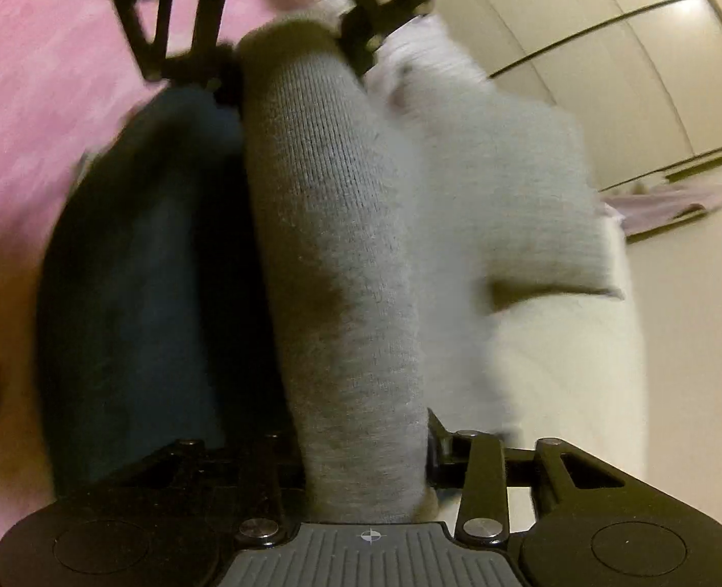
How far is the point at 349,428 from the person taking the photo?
87mm

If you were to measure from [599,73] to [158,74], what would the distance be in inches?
83.05

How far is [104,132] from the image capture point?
35.7 centimetres

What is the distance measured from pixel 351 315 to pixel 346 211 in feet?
0.088

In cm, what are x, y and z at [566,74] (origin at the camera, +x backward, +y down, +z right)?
(-151.8, -115.5, 104.6)

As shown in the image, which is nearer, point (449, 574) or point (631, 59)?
point (449, 574)

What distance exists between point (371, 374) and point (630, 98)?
2.133m

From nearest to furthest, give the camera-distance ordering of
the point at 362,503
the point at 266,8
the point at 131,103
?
the point at 362,503 < the point at 131,103 < the point at 266,8

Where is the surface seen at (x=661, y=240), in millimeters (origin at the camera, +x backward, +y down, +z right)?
(-1017, -209, 1046)

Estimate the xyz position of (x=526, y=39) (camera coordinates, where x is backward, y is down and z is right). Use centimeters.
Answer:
(-154.1, -136.1, 85.6)

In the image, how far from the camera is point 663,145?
53.90 inches

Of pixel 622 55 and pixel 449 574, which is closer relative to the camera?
pixel 449 574

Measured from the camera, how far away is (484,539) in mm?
49

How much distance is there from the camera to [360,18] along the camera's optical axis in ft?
0.568

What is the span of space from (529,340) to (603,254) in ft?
0.799

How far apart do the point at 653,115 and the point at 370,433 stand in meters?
2.156

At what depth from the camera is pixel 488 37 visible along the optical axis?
5.382 feet

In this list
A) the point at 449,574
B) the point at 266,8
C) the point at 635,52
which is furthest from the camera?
the point at 635,52

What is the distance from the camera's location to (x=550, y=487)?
0.063 meters

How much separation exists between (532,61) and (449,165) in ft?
5.468

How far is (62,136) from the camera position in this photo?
312 millimetres

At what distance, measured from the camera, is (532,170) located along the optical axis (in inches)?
20.95
